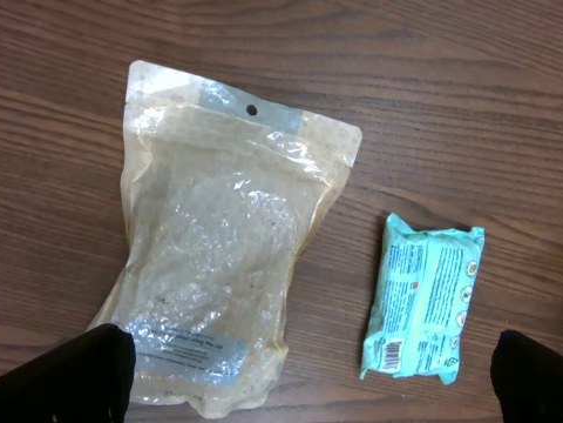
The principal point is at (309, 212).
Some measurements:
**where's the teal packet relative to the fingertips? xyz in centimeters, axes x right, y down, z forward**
(9.0, -0.1, 18.0)

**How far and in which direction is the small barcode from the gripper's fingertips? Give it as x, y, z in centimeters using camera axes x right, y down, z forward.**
(6.5, 7.3, 19.3)

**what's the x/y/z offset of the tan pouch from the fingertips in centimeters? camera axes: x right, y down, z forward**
(-4.3, -6.8, 15.5)

